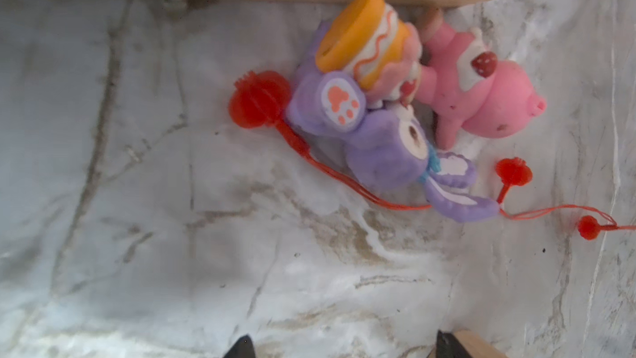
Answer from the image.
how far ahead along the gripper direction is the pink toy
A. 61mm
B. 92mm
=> A.
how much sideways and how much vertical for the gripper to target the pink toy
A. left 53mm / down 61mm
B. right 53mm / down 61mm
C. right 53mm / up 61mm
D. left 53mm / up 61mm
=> C.
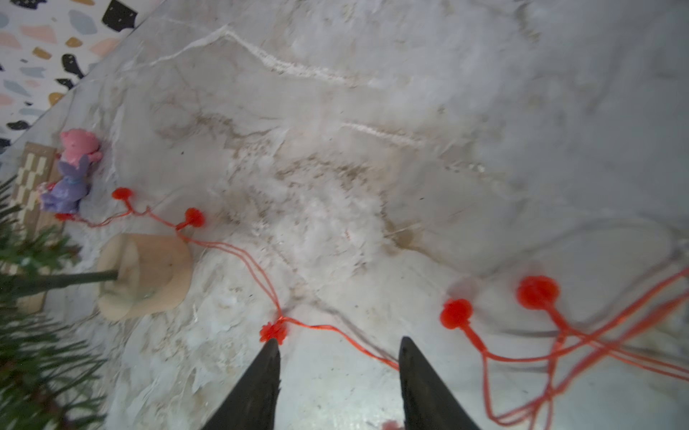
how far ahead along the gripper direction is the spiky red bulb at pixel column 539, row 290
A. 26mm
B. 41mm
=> B.
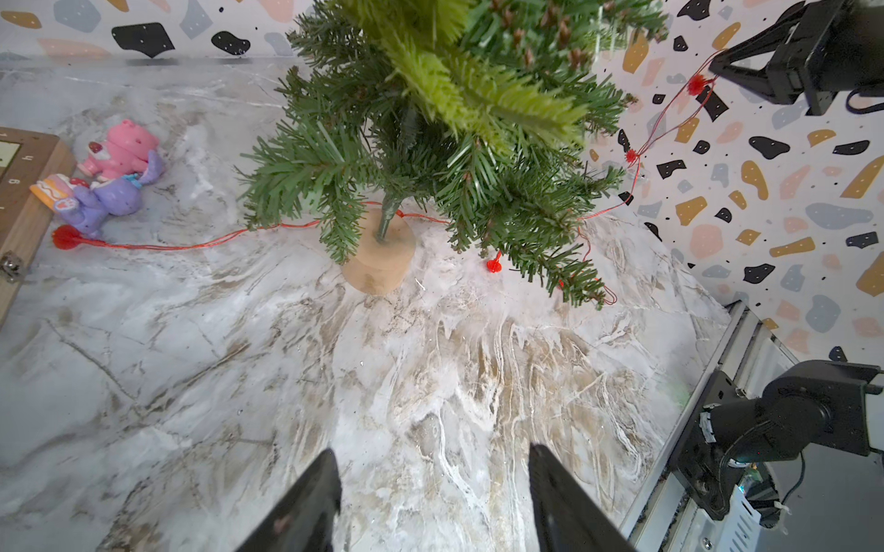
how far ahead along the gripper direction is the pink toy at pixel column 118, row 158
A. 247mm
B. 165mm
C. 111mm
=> A.
